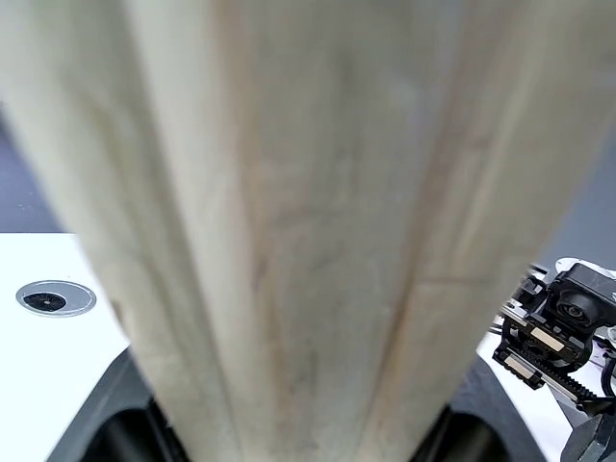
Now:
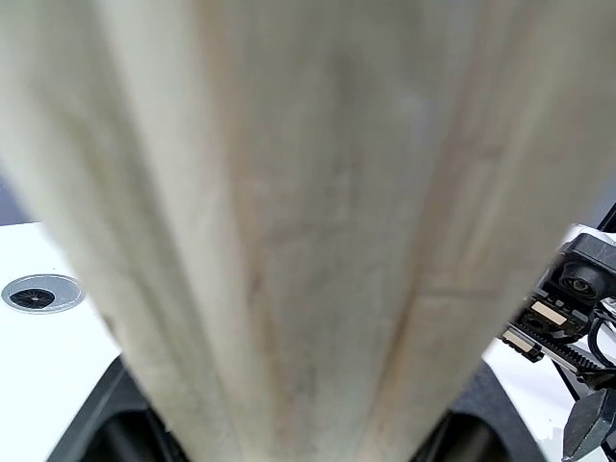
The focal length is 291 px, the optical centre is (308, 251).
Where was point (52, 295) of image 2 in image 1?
[63, 301]
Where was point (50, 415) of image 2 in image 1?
[46, 415]
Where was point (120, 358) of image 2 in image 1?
on the gripper
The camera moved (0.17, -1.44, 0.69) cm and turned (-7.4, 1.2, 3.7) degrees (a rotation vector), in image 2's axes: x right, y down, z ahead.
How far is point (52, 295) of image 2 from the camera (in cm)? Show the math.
Same point in image 1: (63, 301)
Lens distortion: small
Corrected for the turn = (63, 301) rotated by (7.4, -1.2, -3.7) degrees = (59, 279)
Shift in y = 279 - 295 = -16 px
Pixels from centre = 279 - 251 = 28 px
Depth = (focal length × move down - pixels from centre × move ahead) / shift = (291 × (-1.44) - 28 × 0.69) / (-16) = (-419.04 - 19.32) / (-16) = -438.36 / (-16) = 27.4 cm
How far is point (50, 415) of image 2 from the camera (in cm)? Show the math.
Same point in image 1: (46, 415)
Lens distortion: small
Corrected for the turn = (46, 415) rotated by (7.4, -1.2, -3.7) degrees = (62, 387)
Shift in y = 387 - 415 = -28 px
Pixels from centre = 387 - 251 = 136 px
Depth = (focal length × move down - pixels from centre × move ahead) / shift = (291 × (-1.44) - 136 × 0.69) / (-28) = (-419.04 - 93.84) / (-28) = -512.88 / (-28) = 18.3 cm
